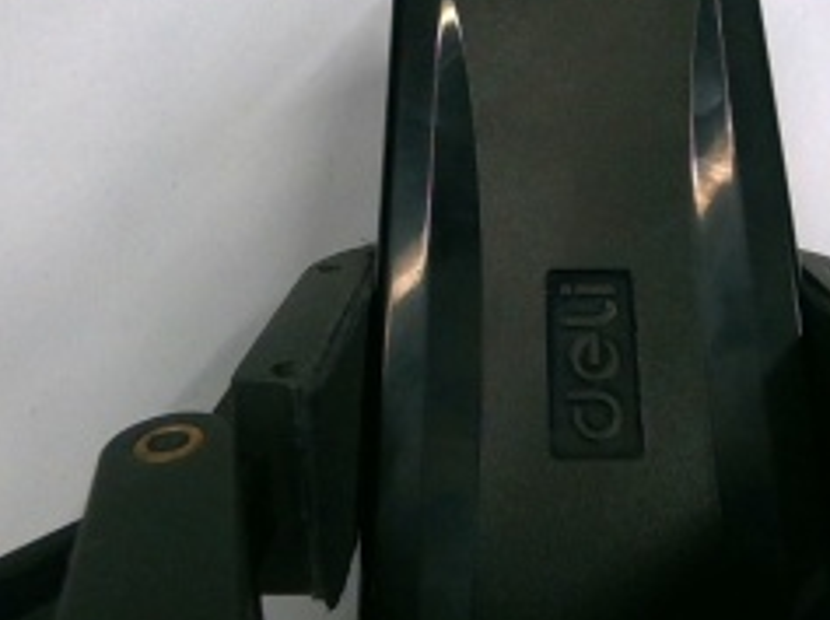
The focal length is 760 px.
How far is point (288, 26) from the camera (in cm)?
13.9
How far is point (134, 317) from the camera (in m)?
0.122
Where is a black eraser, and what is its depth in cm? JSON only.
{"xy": [576, 271], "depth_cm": 7.9}
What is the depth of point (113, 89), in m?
0.134
